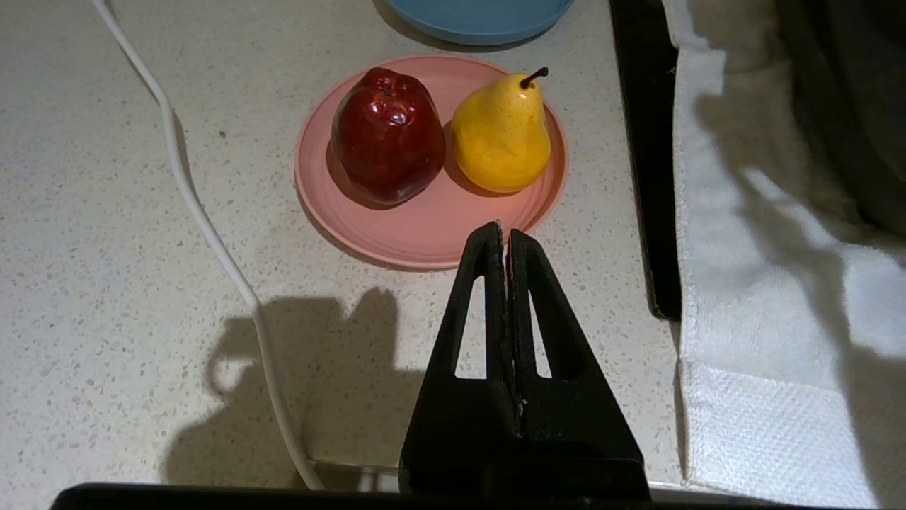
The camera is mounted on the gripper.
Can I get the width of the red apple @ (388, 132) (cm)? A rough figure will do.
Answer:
7cm, roughly.
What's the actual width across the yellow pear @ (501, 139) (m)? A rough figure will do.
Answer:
0.06m
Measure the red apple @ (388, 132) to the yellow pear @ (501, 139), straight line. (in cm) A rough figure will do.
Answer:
7cm
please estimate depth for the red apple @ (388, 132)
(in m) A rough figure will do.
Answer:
Its depth is about 0.27m.
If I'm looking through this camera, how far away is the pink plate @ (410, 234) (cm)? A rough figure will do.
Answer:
The camera is 32cm from the pink plate @ (410, 234).
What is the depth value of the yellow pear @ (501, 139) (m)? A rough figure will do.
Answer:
I'd estimate 0.29m.
